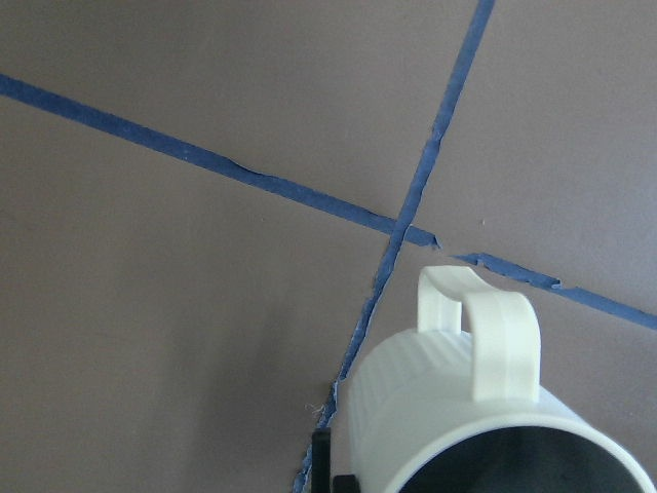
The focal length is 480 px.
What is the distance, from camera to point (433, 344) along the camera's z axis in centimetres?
17.0

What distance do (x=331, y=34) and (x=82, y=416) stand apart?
26.3 centimetres

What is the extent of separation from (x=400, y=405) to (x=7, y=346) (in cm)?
23.4

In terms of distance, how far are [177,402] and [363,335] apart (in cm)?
12.2

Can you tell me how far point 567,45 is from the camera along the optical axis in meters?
0.30

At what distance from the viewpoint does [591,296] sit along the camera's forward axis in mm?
336

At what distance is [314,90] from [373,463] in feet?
0.67

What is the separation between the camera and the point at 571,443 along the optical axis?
0.505 feet

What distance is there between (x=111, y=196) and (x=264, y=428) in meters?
0.17

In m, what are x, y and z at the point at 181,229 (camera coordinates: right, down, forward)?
(-0.084, -0.011, 0.271)

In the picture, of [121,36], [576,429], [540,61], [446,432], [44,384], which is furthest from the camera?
[540,61]

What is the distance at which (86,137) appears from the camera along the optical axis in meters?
0.25

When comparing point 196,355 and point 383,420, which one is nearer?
point 383,420

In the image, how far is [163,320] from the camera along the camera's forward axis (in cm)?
27.9

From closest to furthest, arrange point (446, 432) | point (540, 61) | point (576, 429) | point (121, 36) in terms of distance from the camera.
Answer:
point (446, 432) → point (576, 429) → point (121, 36) → point (540, 61)

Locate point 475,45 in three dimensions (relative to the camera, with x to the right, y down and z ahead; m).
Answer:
(0.087, -0.121, 0.284)

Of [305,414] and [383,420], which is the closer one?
[383,420]

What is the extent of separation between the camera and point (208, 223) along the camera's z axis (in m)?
0.27

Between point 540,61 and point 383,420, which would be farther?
point 540,61

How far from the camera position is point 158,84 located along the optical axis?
9.99 inches

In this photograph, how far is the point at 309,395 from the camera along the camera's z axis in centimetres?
30.7

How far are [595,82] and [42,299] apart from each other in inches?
14.09

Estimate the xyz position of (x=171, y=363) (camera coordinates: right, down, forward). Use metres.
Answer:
(-0.093, 0.068, 0.284)
